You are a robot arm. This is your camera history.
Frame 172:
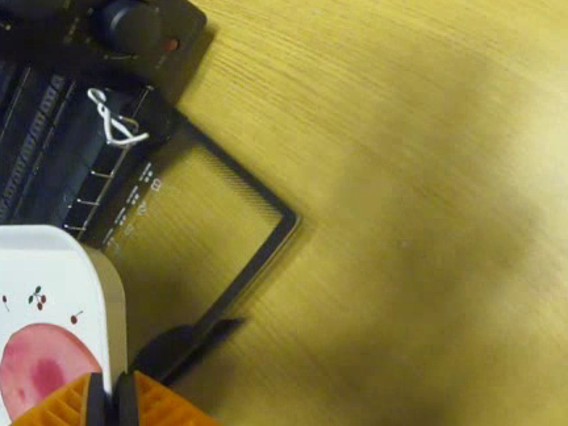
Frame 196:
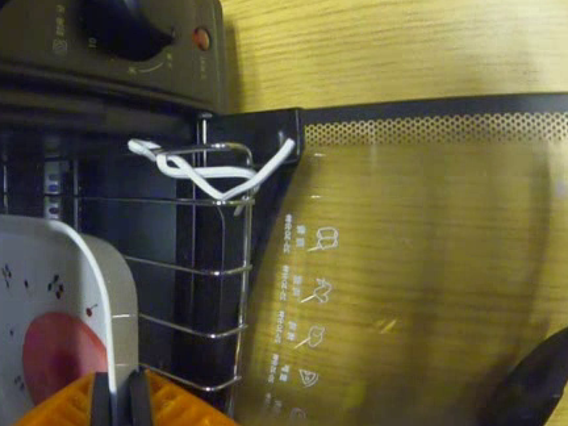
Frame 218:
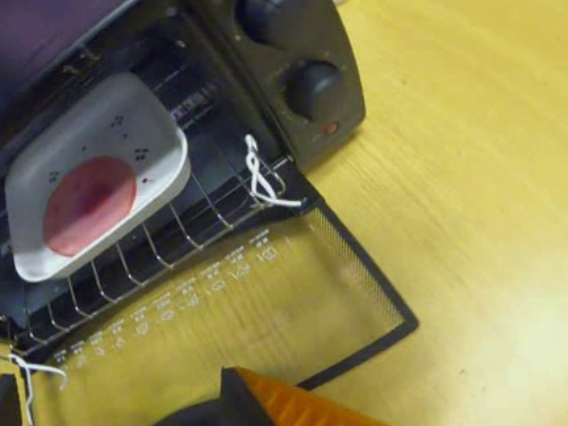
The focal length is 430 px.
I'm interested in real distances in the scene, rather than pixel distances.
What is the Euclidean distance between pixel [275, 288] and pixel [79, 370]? around 7 inches
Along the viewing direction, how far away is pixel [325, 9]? around 8 inches
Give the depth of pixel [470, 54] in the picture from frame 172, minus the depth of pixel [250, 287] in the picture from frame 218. -4 inches
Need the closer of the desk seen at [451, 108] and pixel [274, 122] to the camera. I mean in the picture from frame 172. the desk seen at [451, 108]
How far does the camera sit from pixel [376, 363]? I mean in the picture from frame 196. around 7 inches
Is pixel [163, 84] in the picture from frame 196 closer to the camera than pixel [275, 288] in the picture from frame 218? yes
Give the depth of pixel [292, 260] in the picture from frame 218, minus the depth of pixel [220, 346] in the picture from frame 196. 5 inches
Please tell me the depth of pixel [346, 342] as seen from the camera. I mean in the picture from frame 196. around 8 inches
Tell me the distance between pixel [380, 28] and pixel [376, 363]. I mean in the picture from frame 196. around 6 inches
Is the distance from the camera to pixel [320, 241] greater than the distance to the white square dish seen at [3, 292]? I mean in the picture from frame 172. yes
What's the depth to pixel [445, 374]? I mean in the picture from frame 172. around 8 inches
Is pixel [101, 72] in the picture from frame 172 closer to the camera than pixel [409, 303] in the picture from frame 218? yes
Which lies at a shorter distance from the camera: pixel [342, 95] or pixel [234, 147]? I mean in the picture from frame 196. pixel [234, 147]
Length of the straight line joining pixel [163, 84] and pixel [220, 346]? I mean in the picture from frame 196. around 5 inches
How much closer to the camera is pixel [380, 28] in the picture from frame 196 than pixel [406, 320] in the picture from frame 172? 2 inches
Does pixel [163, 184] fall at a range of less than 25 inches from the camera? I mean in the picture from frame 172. yes
